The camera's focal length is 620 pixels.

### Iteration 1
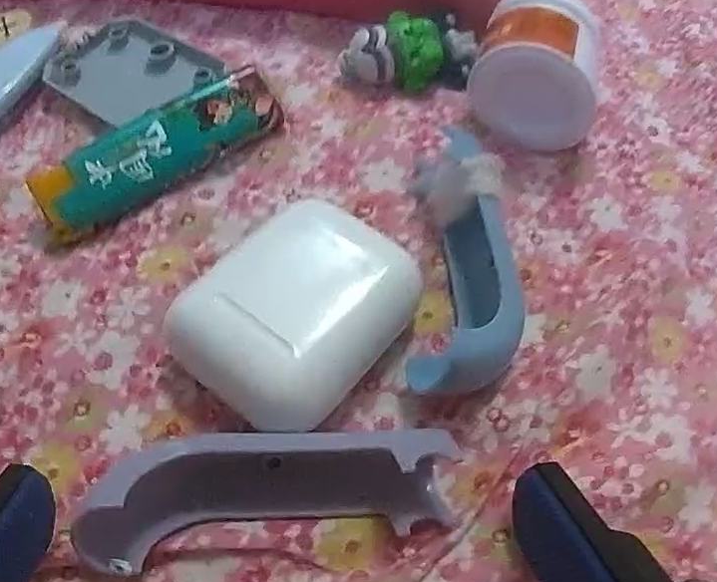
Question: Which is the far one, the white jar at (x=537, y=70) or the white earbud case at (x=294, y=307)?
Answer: white jar

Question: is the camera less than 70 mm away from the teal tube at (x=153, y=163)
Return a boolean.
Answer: False

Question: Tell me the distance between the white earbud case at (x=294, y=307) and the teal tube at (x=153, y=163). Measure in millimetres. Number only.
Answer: 70


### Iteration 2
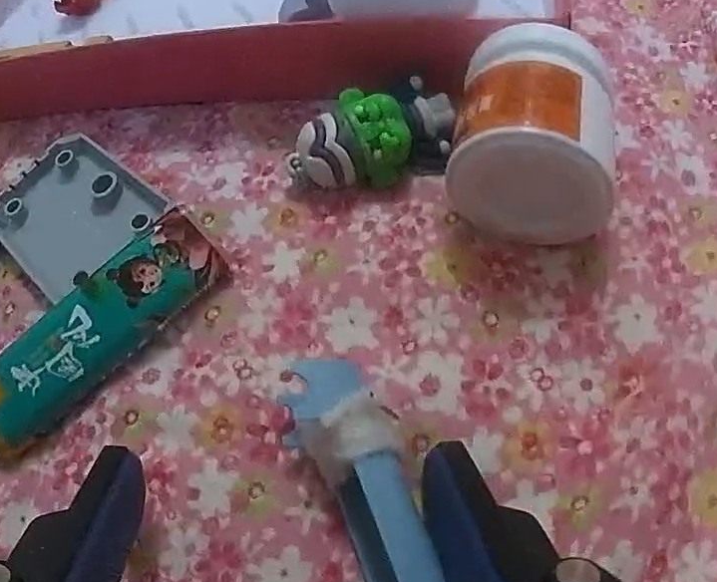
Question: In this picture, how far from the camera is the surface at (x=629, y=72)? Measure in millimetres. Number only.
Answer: 182

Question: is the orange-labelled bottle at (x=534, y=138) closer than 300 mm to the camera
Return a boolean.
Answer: True

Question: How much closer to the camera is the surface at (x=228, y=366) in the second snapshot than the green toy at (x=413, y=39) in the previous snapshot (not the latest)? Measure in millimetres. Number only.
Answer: 48


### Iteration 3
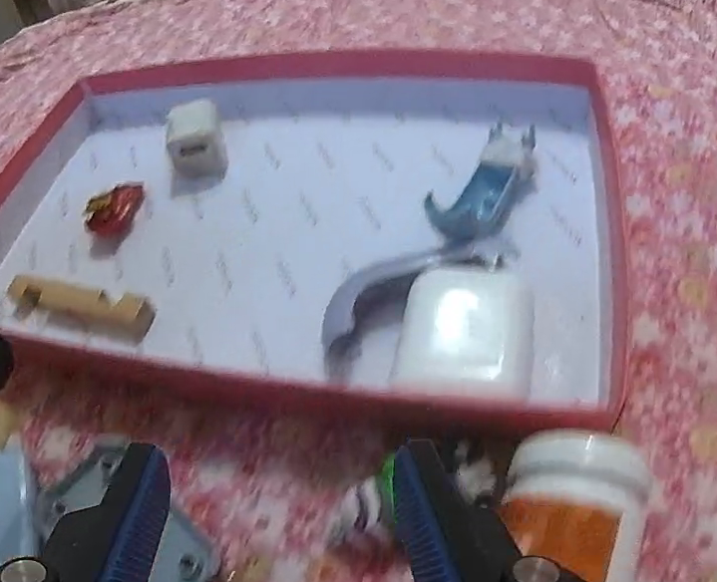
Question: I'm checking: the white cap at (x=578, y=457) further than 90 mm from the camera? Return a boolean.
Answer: True

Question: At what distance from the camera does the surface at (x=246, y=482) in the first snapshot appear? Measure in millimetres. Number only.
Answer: 117

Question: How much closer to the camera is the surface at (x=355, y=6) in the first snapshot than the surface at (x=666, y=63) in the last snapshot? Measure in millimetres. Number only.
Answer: 121

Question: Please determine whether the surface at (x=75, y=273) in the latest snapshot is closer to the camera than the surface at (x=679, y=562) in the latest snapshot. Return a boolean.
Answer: False

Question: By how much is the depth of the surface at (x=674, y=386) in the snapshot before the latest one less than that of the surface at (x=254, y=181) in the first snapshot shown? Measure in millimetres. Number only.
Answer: 52

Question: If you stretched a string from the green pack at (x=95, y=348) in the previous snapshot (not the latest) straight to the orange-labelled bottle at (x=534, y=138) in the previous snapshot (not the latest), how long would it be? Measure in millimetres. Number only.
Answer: 114

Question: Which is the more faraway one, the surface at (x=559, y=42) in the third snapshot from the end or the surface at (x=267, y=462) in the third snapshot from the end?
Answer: surface at (x=559, y=42) in the third snapshot from the end

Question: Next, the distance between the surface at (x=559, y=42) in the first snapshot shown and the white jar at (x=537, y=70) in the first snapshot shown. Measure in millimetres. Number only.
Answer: 12

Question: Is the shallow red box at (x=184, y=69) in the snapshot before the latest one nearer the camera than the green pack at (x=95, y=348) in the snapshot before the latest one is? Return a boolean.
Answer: False

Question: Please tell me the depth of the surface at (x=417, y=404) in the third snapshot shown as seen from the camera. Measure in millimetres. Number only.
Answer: 166

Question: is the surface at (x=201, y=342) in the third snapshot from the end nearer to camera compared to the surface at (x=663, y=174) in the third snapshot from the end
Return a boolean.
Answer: True

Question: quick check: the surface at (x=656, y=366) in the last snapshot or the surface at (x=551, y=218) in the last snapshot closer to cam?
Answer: surface at (x=656, y=366) in the last snapshot

